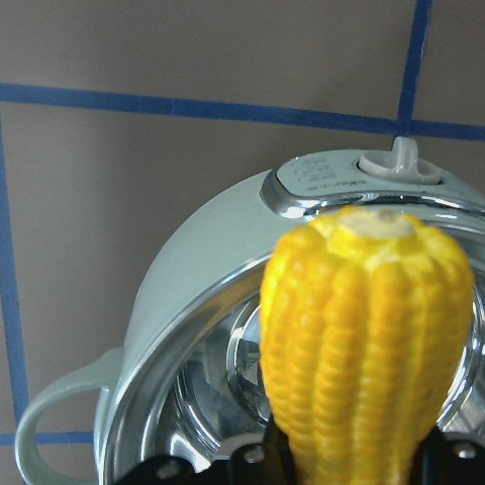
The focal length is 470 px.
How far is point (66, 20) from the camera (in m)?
0.249
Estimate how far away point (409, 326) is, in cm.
9.7
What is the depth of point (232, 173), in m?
0.292
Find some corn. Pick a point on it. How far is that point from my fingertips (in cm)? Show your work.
Where the fingertips would meet: pixel (343, 412), depth: about 16.0 cm
Corn: pixel (366, 317), depth: about 9.7 cm
Ahead = object depth - fingertip depth = 9.7 - 16.0 = -6.3 cm
Right of the fingertips: about 0.0 cm
Down from the fingertips: about -4.3 cm
Distance = sqrt(ahead^2 + right^2 + down^2) = sqrt((-6.3)^2 + 0.0^2 + (-4.3)^2) = 7.6 cm
